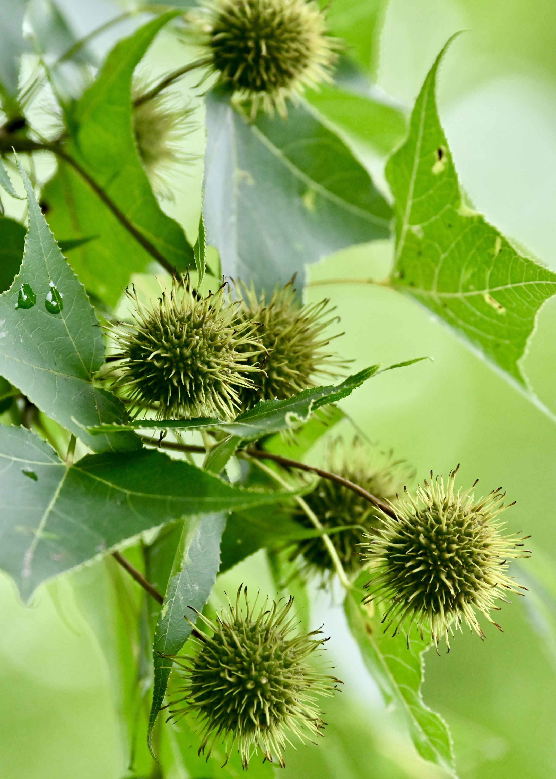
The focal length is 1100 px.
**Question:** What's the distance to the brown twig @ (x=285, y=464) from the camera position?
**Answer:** 10.1 in.

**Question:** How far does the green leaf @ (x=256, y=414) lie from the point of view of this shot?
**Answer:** 8.8 in.

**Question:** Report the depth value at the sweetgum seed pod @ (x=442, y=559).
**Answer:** 9.5 in.

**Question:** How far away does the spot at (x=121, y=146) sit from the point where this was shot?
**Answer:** 11.5 in.

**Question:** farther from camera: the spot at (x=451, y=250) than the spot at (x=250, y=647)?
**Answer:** Yes.

